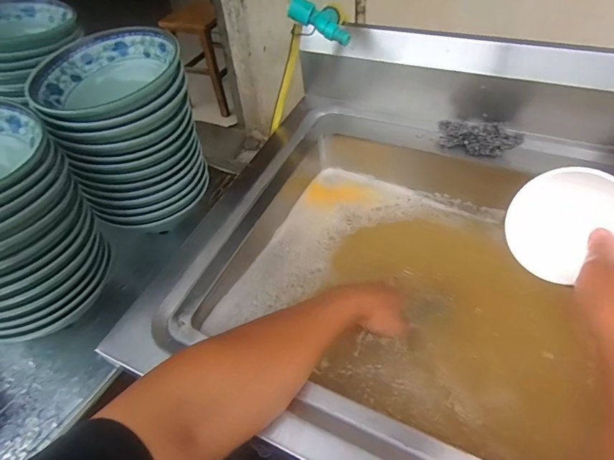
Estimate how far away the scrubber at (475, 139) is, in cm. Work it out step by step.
Endpoints: (438, 136), (523, 141)
True size ≈ 13.3 cm
Size in the image = √((523 − 438)² + (141 − 136)²) = 85 px
Focal length ≈ 400 px
Depth = focal length × true size / size in the image = 400 × 13.3 / 85 = 62.6 cm
